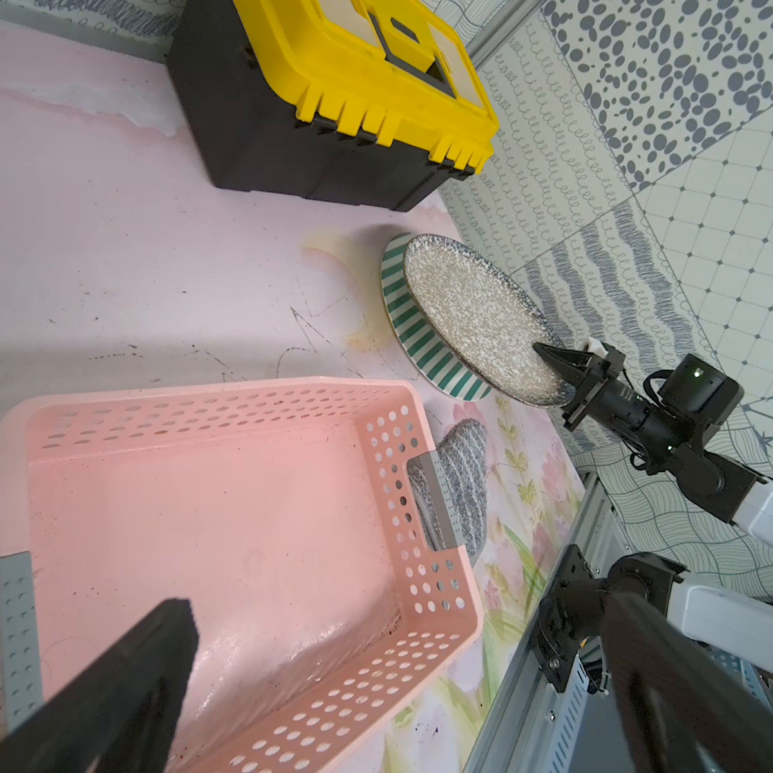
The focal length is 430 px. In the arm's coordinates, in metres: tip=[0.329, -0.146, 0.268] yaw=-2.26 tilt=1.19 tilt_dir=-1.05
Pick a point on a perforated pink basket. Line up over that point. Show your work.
Perforated pink basket: pixel (225, 495)
Going straight down, the gripper lands at: (122, 661)
Offset right in the image ≈ 0.037 m
Offset up in the image ≈ 0.100 m
Image right, in the arm's axes = (cos(yaw), sin(yaw)) = (cos(-2.26), sin(-2.26)) = (-0.636, -0.772)
Image up, in the arm's axes = (-sin(yaw), cos(yaw)) = (0.772, -0.636)
Move = offset right * image right + offset up * image up = 0.037 * (-0.636, -0.772) + 0.100 * (0.772, -0.636) = (0.054, -0.092) m
Goal = tip + move = (0.329, -0.146) + (0.054, -0.092) = (0.383, -0.238) m
Distance to move = sqrt(0.054^2 + (-0.092)^2) = 0.107 m
Lined up before moving (within 0.02 m)? 0.107 >= 0.02, so no
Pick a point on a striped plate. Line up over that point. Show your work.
Striped plate: pixel (444, 368)
Going straight down, the gripper lands at: (122, 661)
Offset right in the image ≈ 0.244 m
Offset up in the image ≈ 0.278 m
Image right, in the arm's axes = (cos(yaw), sin(yaw)) = (cos(-2.26), sin(-2.26)) = (-0.636, -0.772)
Image up, in the arm's axes = (-sin(yaw), cos(yaw)) = (0.772, -0.636)
Move = offset right * image right + offset up * image up = 0.244 * (-0.636, -0.772) + 0.278 * (0.772, -0.636) = (0.059, -0.365) m
Goal = tip + move = (0.329, -0.146) + (0.059, -0.365) = (0.388, -0.511) m
Distance to move = sqrt(0.059^2 + (-0.365)^2) = 0.370 m
Lined up before moving (within 0.02 m)? 0.370 >= 0.02, so no
